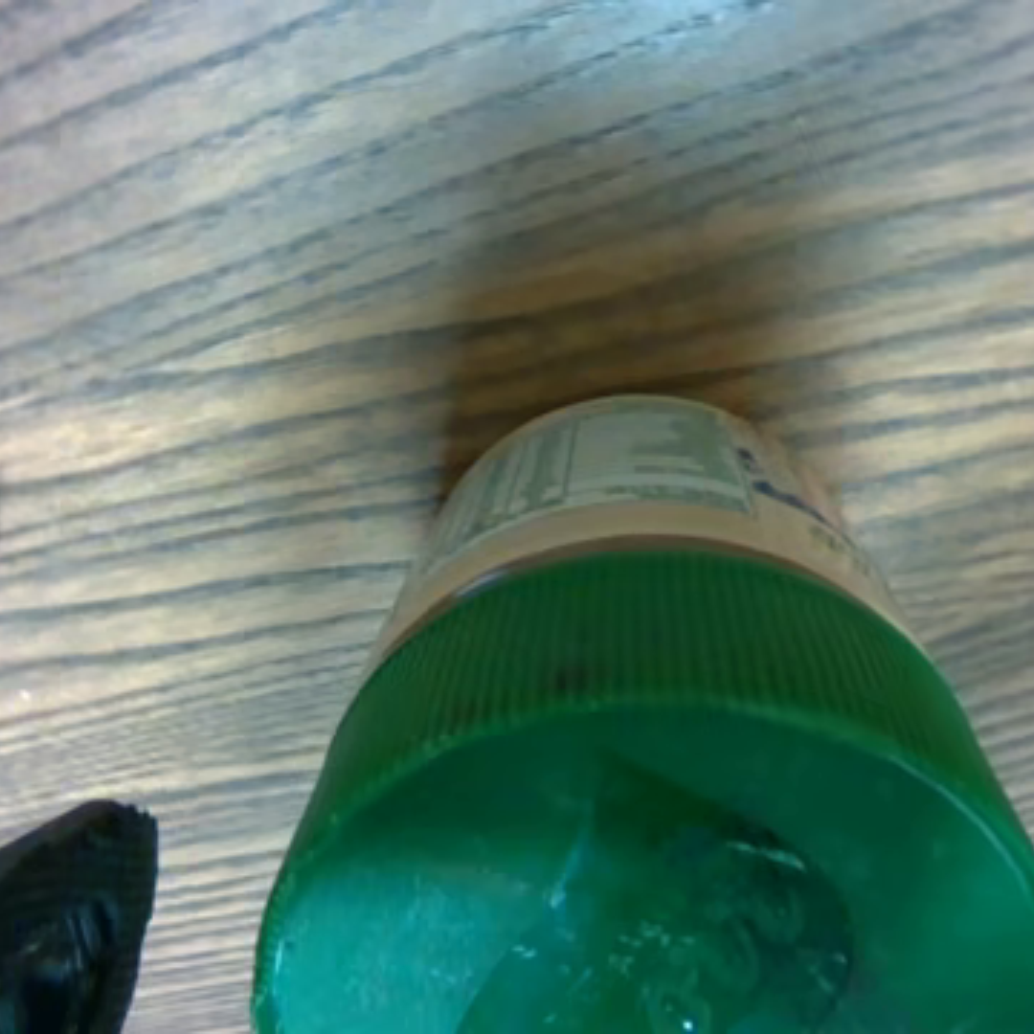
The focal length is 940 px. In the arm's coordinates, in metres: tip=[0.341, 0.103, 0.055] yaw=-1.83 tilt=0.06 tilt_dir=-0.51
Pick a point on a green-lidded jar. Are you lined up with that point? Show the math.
Green-lidded jar: at (659, 828)
Spot straight below the gripper: (599, 591)
Offset right in the picture ≈ 0.004 m
Offset up in the picture ≈ 0.021 m, ignoring height (the point only appears below the landing spot because of the viewpoint)
Picture right, in the arm's axes = (cos(yaw), sin(yaw)) = (cos(-1.83), sin(-1.83)) = (-0.256, -0.967)
Picture up, in the arm's axes = (-sin(yaw), cos(yaw)) = (0.967, -0.256)
Move = offset right × picture right + offset up × picture up = 0.004 × (-0.256, -0.967) + 0.021 × (0.967, -0.256) = (0.019, -0.009) m
New position = tip + move = (0.341, 0.103) + (0.019, -0.009) = (0.360, 0.094) m
Length of the move = √(0.019² + (-0.009)²) = 0.021 m
Lined up (within 0.02 m)? 0.021 ≥ 0.02, so no
